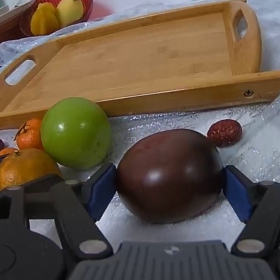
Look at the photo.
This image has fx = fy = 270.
How much distance separates the camera from the plum at (171, 176), in inches?

4.7in

Check whether the plum at (171, 176) measures more than 1in from side to side. Return a boolean.

true

